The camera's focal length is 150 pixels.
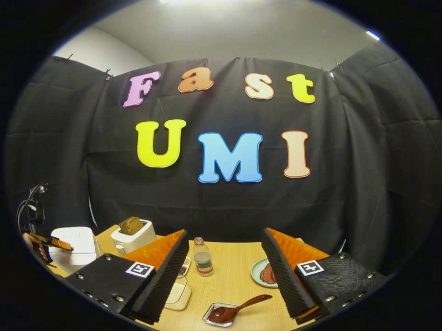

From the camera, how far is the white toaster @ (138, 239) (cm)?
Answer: 46.2 cm
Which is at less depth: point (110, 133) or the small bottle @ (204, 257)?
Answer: The small bottle @ (204, 257)
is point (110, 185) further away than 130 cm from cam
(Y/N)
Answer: N
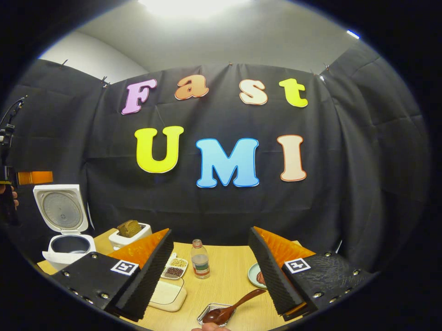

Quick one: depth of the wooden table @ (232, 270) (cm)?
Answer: 45.3 cm
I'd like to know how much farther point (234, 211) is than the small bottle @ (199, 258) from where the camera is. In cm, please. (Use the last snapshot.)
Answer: 37.9 cm
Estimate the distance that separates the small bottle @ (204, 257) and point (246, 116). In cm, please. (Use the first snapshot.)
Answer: 79.2 cm
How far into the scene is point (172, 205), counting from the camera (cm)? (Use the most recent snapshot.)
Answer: 79.3 cm
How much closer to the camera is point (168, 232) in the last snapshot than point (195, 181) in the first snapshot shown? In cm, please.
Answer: 67.5 cm
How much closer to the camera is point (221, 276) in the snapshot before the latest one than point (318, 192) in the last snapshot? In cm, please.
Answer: 30.7 cm
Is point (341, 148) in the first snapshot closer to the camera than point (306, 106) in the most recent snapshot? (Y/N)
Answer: Y
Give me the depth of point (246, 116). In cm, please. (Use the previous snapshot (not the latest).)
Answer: 79.7 cm
